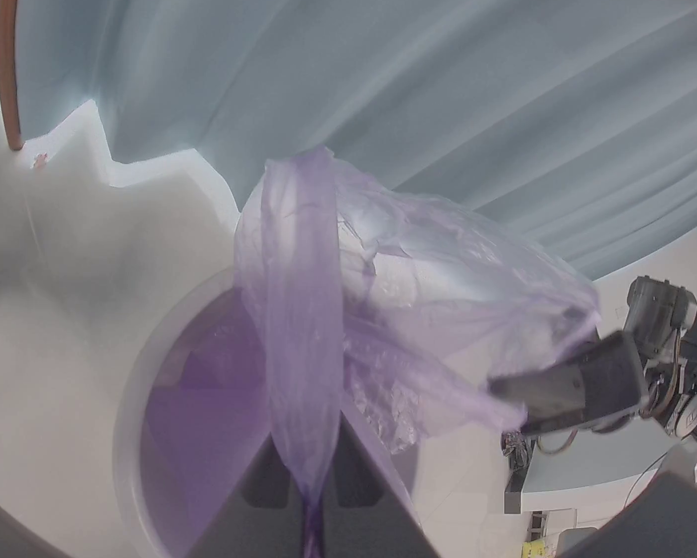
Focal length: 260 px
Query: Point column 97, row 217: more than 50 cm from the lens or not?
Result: nope
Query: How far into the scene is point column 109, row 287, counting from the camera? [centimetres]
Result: 23.8
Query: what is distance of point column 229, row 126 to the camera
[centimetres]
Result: 29.6
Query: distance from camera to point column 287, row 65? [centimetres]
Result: 23.3
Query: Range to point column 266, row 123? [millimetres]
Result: 281
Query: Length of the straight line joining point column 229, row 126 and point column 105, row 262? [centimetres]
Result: 25.1
